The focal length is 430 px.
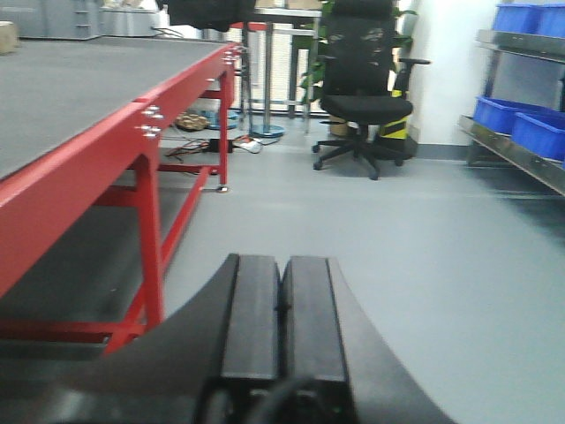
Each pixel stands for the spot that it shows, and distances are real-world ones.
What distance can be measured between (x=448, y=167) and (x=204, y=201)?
1.73 m

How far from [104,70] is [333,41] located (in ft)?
6.49

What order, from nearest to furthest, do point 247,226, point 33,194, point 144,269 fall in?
1. point 33,194
2. point 144,269
3. point 247,226

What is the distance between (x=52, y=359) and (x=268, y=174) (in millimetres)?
1729

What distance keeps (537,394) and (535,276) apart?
689 millimetres

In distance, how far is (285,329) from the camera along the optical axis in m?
0.09

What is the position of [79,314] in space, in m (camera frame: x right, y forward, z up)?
(-0.648, 1.463, -0.415)

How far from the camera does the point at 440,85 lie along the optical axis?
9.856 feet

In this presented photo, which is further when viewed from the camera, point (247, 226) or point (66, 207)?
point (247, 226)

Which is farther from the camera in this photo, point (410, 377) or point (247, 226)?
point (247, 226)

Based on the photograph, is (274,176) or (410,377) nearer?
(410,377)

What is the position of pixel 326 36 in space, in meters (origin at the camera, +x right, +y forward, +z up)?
(0.346, 2.906, 1.022)

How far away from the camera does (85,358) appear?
1306 millimetres

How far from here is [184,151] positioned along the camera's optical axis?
123.52 inches

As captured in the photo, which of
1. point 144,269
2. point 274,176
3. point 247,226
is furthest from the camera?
point 274,176

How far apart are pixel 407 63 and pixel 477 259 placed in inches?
56.57

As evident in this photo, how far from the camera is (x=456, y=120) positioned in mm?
3079

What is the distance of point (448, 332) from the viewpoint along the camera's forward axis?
1465 mm

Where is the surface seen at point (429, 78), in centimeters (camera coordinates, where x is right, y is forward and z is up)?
(106.1, 299.8, 76.8)

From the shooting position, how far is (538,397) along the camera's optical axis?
1228 millimetres

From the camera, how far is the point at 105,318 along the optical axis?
145.8cm

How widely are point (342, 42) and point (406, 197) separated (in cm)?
114.4

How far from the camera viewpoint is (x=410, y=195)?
2.55 meters
